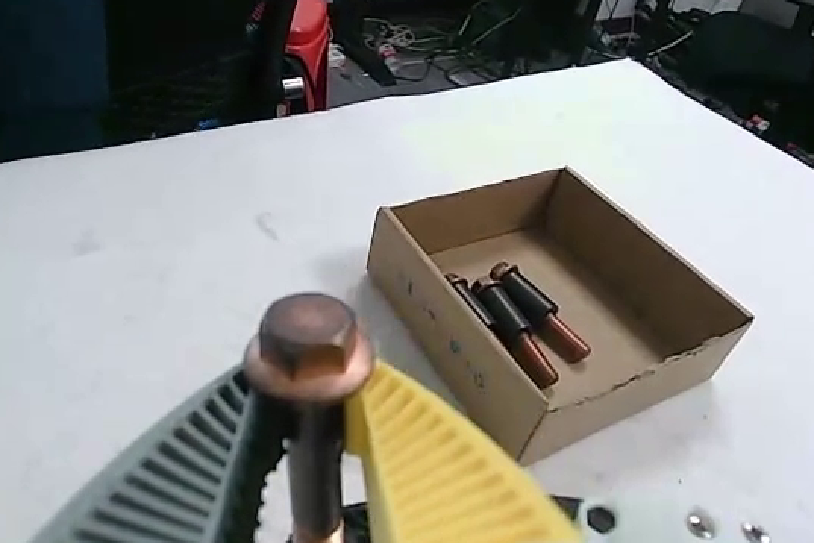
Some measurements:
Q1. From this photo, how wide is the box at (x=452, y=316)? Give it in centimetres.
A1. 17 cm

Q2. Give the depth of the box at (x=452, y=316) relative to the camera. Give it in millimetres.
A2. 350 mm

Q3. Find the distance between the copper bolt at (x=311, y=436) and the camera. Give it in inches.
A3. 5 in

